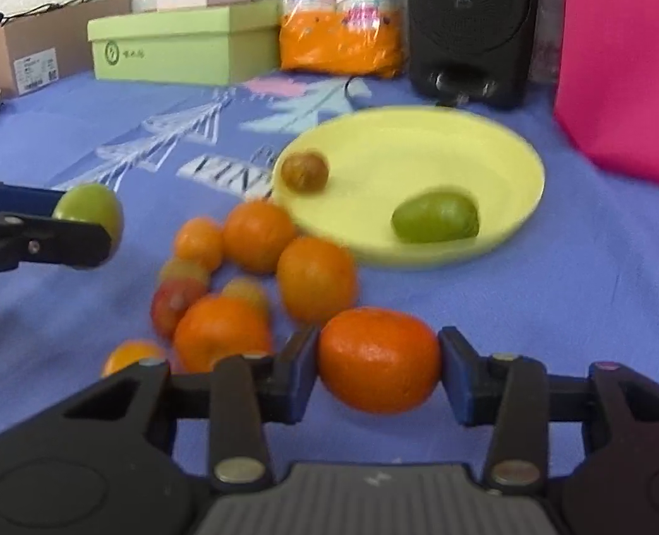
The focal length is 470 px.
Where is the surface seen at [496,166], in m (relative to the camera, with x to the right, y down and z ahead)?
(0.123, -0.074, 0.325)

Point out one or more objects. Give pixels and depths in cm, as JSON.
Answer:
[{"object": "orange", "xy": [380, 353], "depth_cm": 12.3}, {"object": "cardboard box", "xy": [37, 50], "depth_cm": 57.8}, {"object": "green fruit", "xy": [436, 216], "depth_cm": 24.2}, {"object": "yellow plate", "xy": [435, 132], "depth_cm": 36.7}, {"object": "brownish fruit", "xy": [306, 171], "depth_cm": 30.9}]

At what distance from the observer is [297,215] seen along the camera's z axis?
0.296 metres

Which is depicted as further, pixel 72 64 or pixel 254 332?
pixel 72 64

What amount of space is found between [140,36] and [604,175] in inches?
21.90

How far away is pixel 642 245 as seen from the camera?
24.1 centimetres

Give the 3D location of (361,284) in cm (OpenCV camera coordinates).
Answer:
(1.7, 0.9, 24.9)

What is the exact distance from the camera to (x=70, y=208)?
186 mm

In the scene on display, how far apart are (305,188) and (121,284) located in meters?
0.136

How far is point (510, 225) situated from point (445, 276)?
0.048 meters

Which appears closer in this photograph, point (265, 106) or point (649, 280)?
point (649, 280)

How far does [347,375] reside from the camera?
125 millimetres

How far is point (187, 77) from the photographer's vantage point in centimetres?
51.9

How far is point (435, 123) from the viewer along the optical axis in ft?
1.205

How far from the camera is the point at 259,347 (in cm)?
18.3

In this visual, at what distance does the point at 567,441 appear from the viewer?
0.494 feet

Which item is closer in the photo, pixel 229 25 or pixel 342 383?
pixel 342 383

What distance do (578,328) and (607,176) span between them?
0.545ft
